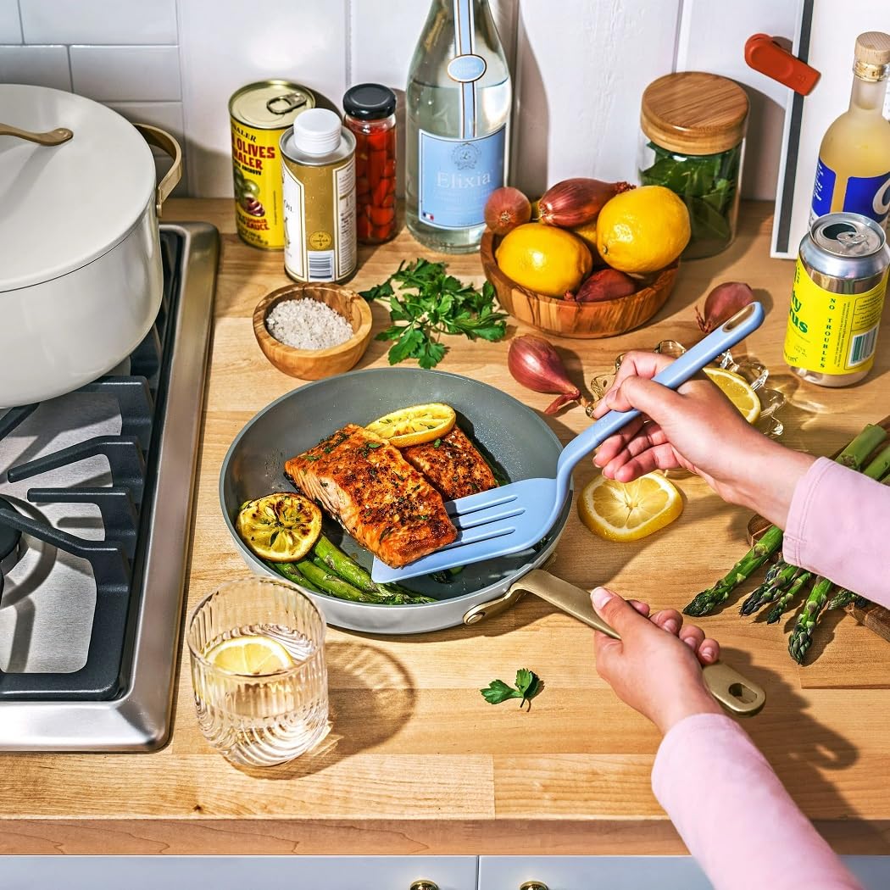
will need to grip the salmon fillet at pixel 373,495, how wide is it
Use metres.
0.06 meters
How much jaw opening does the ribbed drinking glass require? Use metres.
0.08 meters
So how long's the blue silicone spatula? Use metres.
0.32 meters
